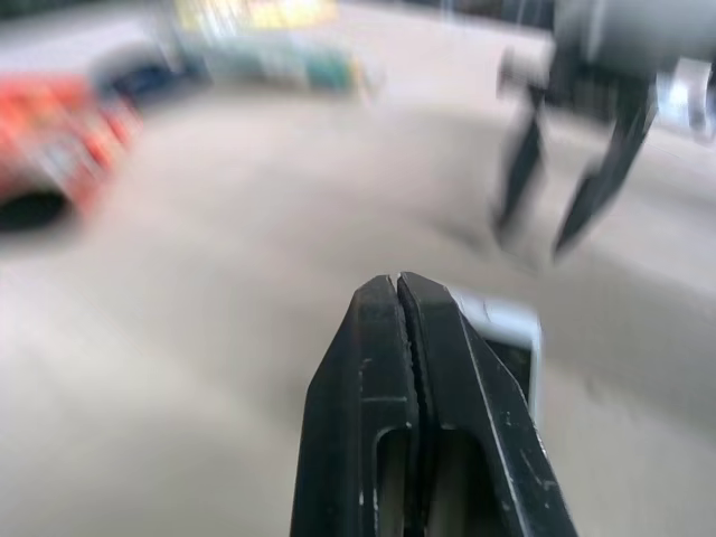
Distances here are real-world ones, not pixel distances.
* **direct distance the spot at pixel [418, 312]–the spot at pixel [495, 329]:** 4.8 inches
* **d(the spot at pixel [593, 404], the spot at pixel [609, 464]):** 0.9 inches
* **3D dist the spot at pixel [523, 344] to the spot at pixel [539, 123]:** 4.8 inches
* **additional distance the spot at pixel [539, 123] beyond the spot at pixel [593, 404]:** 2.5 inches
* **closest to lens, the spot at pixel [439, 385] or the spot at pixel [495, 329]:** The spot at pixel [439, 385]
* **distance camera to the spot at pixel [523, 344]:** 7.1 inches
* **the spot at pixel [418, 312] depth from viewpoint:** 2.9 inches
